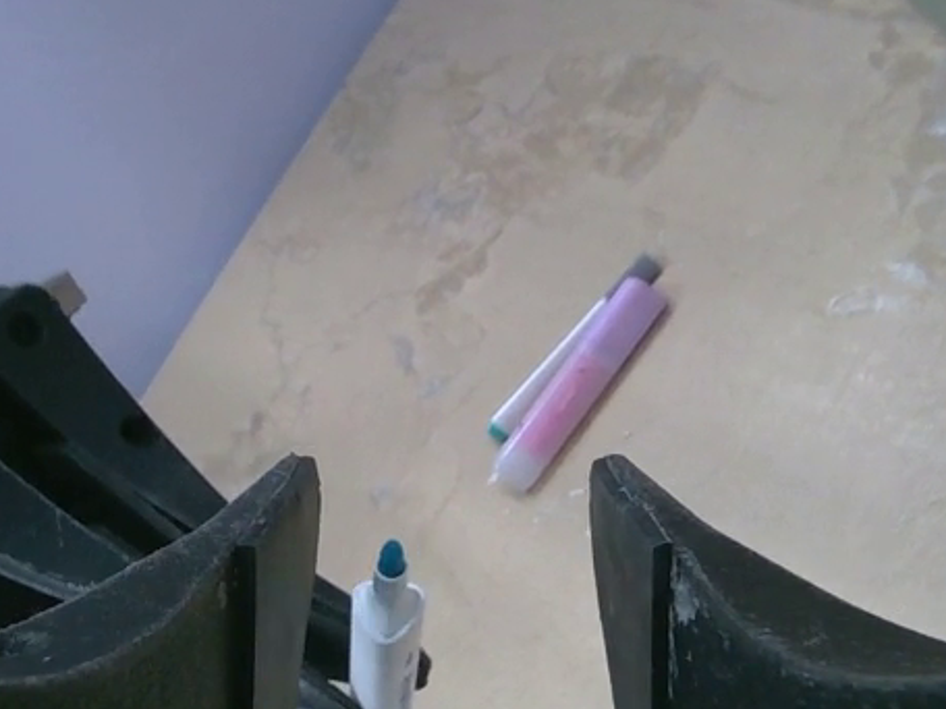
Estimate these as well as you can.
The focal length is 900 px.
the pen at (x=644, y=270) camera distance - 17.9 inches.
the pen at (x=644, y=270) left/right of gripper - Right.
